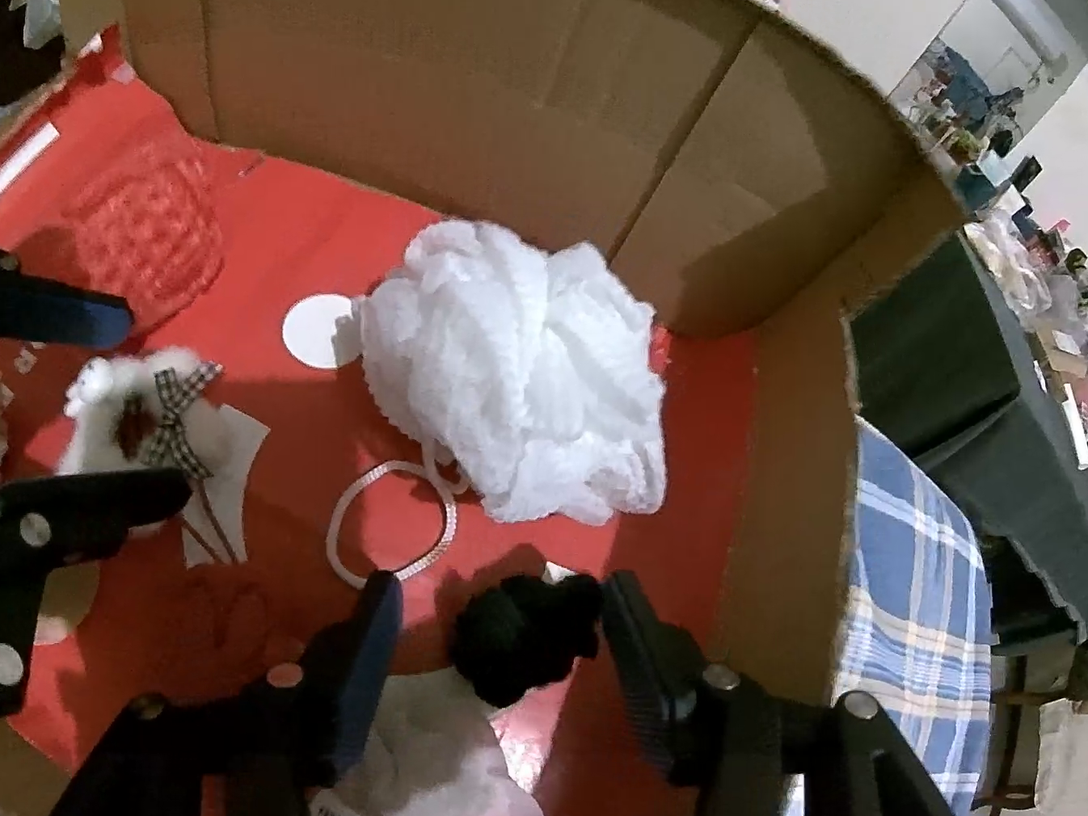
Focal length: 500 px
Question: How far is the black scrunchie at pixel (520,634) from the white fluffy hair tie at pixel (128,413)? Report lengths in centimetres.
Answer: 13.1

